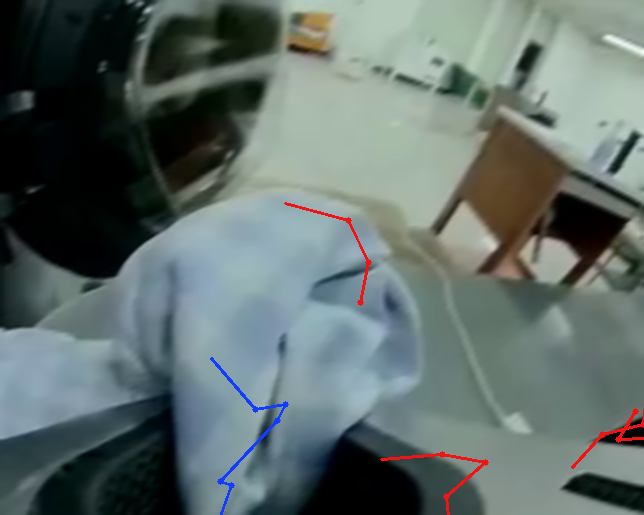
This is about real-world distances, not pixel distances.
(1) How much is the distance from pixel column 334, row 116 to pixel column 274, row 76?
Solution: About 101.9 inches
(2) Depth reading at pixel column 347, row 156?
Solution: About 88.1 inches
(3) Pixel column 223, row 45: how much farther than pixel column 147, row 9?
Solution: About 4.9 inches
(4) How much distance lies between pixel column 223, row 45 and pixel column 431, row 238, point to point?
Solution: About 48.4 inches
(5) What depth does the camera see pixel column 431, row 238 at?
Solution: About 54.4 inches
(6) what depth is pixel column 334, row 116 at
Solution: About 111.7 inches
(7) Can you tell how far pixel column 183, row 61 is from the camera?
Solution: About 9.2 inches
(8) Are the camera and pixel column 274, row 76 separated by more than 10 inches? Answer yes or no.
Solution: Yes
